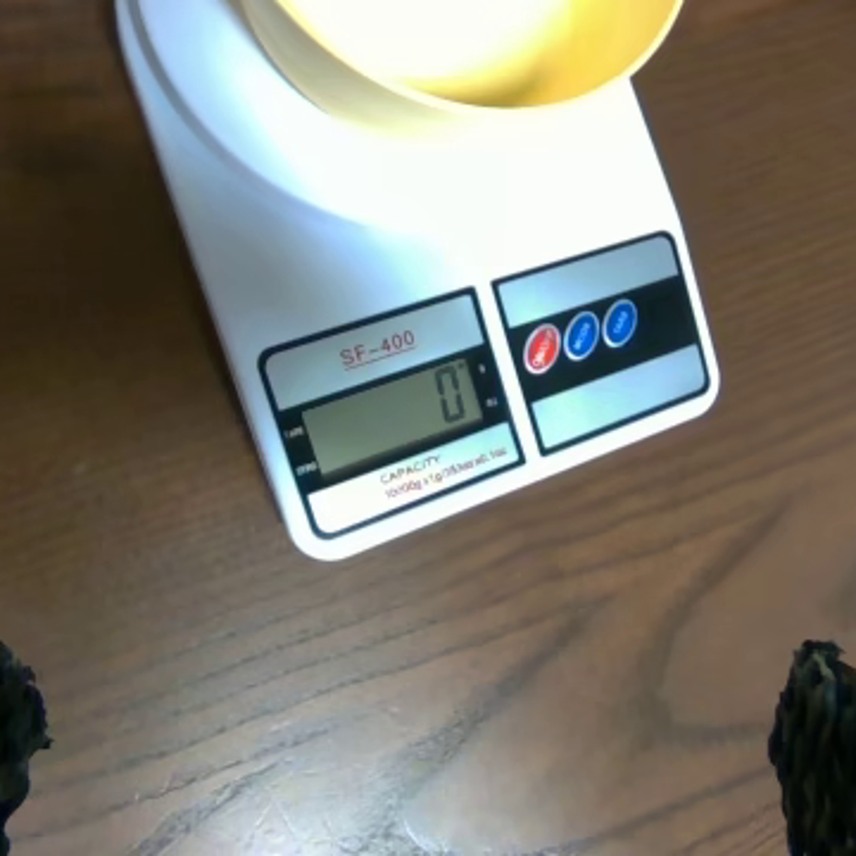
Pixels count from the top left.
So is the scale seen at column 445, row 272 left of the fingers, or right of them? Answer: right
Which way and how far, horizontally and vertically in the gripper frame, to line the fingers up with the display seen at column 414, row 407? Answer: 0.1 centimeters right and 2.1 centimeters down
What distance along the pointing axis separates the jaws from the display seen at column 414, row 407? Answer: 13.2 centimeters
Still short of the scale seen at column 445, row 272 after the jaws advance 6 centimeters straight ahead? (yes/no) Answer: yes
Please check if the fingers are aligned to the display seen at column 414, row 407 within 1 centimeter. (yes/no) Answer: no
